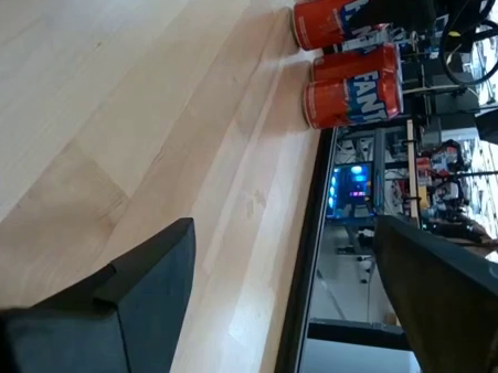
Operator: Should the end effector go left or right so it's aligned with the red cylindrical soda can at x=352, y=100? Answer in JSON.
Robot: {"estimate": "right"}
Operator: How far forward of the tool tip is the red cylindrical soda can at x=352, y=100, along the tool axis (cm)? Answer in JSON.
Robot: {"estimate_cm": 38.2}
